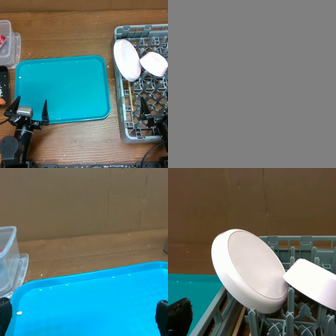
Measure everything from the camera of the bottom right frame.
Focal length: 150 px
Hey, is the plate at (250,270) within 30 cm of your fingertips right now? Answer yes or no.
yes
